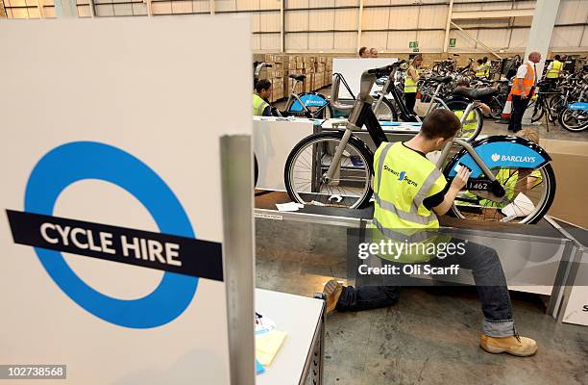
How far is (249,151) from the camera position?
42 cm

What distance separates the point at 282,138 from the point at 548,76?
9341mm

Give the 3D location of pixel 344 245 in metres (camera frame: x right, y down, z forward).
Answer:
(0.45, 0.48, 3.17)

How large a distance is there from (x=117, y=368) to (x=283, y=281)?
6.75 ft

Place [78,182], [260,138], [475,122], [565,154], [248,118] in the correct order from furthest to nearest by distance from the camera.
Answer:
[475,122]
[565,154]
[260,138]
[78,182]
[248,118]

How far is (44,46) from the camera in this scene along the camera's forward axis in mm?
468

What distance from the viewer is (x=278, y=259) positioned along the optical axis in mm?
2957

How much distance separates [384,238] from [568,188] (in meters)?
2.59

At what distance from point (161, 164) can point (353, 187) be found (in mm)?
3617

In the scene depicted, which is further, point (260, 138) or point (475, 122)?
point (475, 122)

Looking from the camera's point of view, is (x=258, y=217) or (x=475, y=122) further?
(x=475, y=122)

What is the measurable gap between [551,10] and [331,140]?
6685 millimetres

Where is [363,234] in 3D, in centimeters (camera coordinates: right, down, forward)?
(50, 30, 252)

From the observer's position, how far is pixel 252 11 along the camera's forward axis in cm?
1664

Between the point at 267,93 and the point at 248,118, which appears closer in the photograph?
the point at 248,118

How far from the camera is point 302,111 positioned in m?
5.80

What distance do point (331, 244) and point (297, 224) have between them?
1.79 ft

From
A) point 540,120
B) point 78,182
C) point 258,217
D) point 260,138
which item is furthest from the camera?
point 540,120

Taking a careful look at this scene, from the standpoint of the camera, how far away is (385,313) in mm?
2332

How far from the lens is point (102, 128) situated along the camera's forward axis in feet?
1.57

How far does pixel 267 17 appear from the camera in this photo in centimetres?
1648

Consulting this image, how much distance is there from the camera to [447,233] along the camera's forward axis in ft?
7.27

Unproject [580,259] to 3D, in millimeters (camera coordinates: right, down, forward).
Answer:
(1659, 386, 2039)
